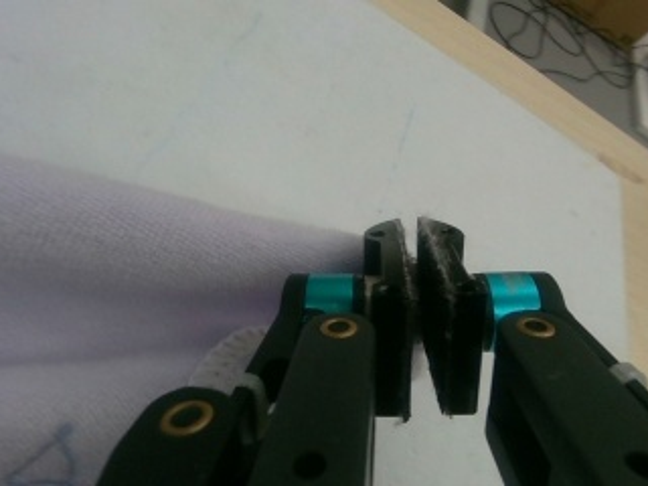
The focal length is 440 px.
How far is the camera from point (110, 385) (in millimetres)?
104

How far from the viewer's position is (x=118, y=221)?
10.9cm

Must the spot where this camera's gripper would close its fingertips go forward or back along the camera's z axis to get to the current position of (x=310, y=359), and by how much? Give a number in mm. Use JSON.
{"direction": "back", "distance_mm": 47}

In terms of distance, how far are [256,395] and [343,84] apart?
13.9cm

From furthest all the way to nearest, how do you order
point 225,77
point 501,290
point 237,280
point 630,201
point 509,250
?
point 630,201 > point 509,250 > point 225,77 > point 237,280 > point 501,290

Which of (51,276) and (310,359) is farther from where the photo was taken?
(51,276)

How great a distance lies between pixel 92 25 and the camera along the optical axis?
5.55 inches

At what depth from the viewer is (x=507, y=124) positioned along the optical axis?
20.5cm

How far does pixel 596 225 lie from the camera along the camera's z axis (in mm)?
202

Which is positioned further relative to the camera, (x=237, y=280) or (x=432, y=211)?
(x=432, y=211)

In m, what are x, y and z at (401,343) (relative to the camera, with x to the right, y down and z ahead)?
(0.015, 0.019, 0.083)

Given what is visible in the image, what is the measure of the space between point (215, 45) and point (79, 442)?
126 mm

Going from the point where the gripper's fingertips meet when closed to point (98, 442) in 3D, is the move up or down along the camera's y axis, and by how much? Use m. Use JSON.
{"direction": "down", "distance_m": 0.035}

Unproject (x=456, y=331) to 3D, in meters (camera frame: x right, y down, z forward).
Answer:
(0.025, 0.016, 0.080)

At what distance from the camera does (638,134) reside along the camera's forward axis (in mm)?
1579

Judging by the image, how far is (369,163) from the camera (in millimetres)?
162

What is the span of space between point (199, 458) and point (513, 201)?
0.170 metres

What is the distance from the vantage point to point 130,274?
0.109 meters

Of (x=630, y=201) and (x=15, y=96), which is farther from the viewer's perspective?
(x=630, y=201)

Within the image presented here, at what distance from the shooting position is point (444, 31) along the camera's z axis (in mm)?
225

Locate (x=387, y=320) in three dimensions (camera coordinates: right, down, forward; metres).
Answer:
(0.012, 0.015, 0.082)

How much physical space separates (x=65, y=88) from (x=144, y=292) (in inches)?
2.57

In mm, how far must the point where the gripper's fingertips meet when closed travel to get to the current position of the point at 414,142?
82

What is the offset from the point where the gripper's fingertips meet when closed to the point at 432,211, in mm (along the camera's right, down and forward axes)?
(22, -20, 52)

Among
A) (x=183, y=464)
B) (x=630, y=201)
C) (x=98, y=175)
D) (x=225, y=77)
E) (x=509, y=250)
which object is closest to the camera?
(x=183, y=464)

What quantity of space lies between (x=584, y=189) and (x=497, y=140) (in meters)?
0.056

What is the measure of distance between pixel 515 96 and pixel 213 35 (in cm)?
15.5
